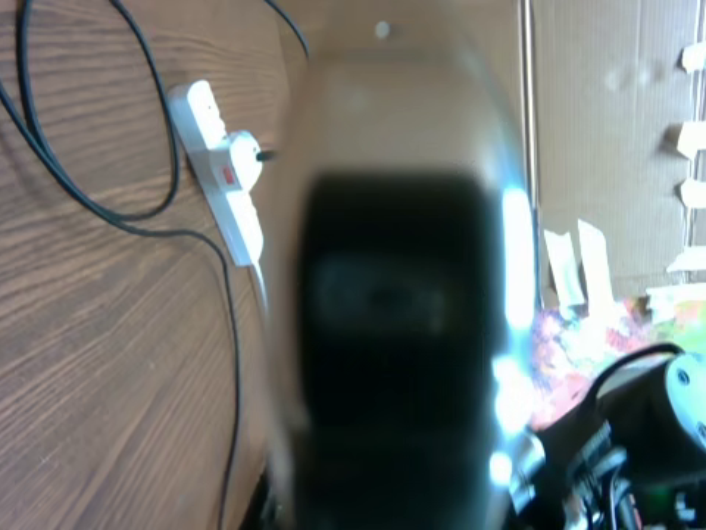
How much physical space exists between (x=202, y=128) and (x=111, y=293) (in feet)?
0.627

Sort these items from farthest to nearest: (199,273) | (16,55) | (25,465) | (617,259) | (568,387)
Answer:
(568,387), (617,259), (199,273), (16,55), (25,465)

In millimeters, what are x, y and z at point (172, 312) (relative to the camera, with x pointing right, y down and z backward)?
(-157, 42, -434)

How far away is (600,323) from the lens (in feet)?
3.347

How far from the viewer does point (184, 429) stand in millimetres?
432

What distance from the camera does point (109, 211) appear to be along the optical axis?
0.368 m

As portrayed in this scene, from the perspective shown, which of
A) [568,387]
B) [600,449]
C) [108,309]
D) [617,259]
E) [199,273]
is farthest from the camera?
[568,387]

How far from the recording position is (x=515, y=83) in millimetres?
861

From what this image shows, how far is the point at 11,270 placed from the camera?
28.1 cm

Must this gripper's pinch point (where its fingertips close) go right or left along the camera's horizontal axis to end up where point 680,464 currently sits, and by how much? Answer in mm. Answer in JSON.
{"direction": "right", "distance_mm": 150}

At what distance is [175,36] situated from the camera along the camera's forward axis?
0.495m

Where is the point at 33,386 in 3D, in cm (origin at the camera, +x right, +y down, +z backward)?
(-18.2, 7.0, -28.7)

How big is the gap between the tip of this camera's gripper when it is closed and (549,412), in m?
1.169

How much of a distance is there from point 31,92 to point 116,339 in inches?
6.71

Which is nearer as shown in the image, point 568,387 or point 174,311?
point 174,311

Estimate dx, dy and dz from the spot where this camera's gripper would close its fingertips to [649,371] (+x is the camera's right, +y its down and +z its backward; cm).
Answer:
(14.9, 2.2, -14.3)

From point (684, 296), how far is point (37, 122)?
3.762 feet

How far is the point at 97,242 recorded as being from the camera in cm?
35.1

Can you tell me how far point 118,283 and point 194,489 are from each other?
202 mm

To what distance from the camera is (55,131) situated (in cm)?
32.5

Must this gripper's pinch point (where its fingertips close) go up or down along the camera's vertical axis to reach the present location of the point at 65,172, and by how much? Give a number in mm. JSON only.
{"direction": "up", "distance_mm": 94}

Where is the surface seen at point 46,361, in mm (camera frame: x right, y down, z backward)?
(-181, 57, -297)

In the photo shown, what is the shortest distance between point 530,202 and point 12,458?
2.921 ft

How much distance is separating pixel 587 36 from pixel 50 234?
88.4 cm

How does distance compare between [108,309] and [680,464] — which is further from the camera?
[108,309]

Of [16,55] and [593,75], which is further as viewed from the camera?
[593,75]

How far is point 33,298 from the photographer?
29.4 centimetres
